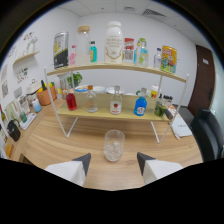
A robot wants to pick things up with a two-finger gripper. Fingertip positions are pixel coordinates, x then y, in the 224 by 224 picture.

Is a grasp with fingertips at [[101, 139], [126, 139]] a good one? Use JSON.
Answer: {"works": true}

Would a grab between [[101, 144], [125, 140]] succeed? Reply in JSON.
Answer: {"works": true}

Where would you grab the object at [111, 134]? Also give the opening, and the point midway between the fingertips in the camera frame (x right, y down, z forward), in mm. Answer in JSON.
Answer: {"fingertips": [[101, 141], [127, 143]], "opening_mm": 82, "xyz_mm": [8, 98, 272]}

